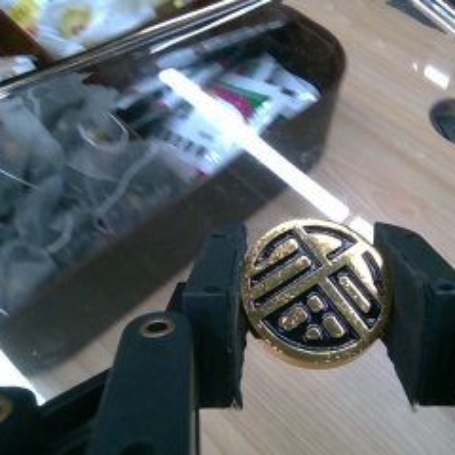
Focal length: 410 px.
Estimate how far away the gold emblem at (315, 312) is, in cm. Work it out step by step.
Physical size ≈ 3.1 cm
Edges: (315, 220), (315, 366)
Size in the image = 366 − 220 = 146 px
Depth = focal length × physical size / size in the image = 410 × 3.1 / 146 = 8.7 cm
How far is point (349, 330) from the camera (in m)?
0.083
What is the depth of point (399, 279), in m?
0.084
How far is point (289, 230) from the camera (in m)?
0.093
